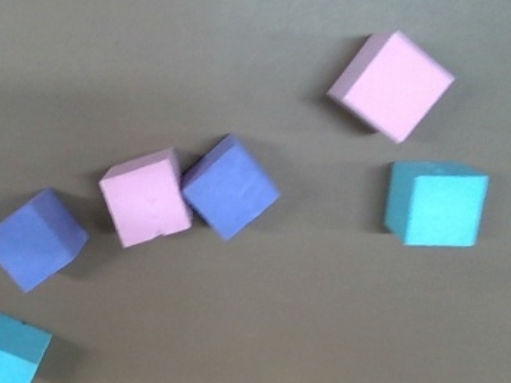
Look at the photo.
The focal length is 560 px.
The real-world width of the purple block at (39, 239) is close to 7.7 cm.
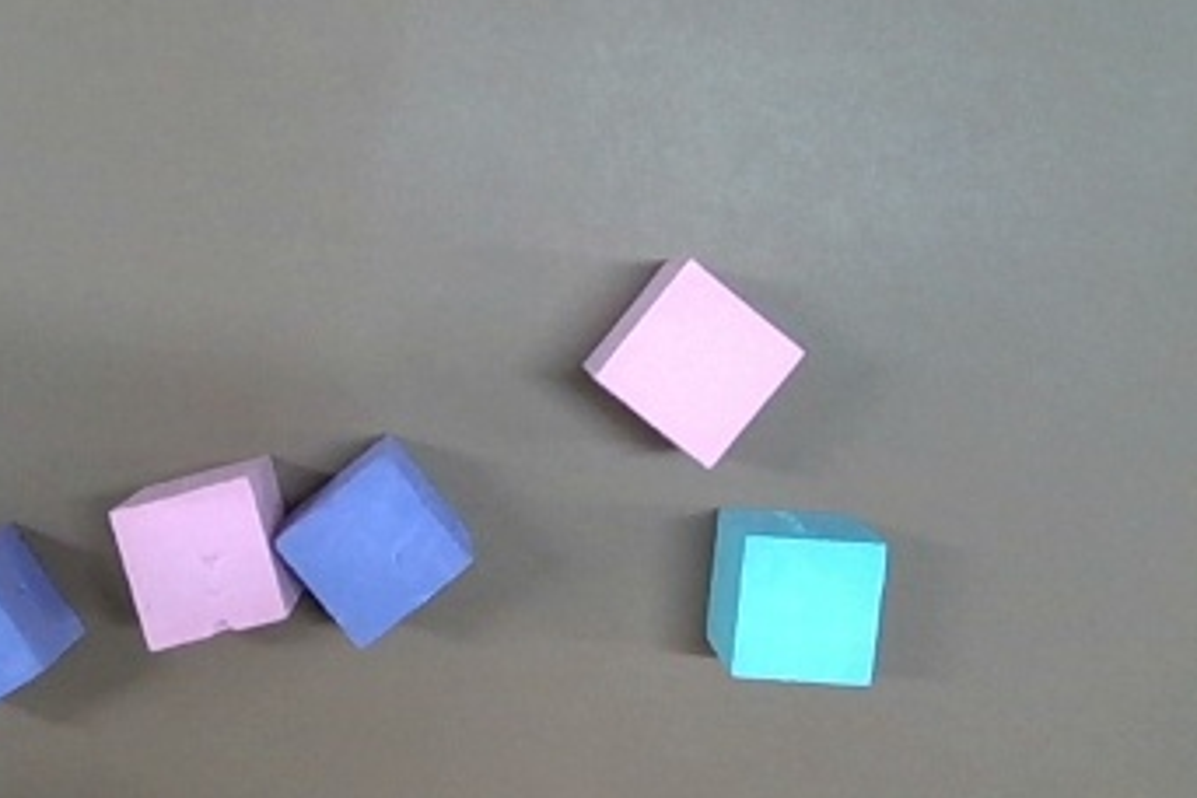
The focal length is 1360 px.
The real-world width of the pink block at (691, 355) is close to 6.4 cm.
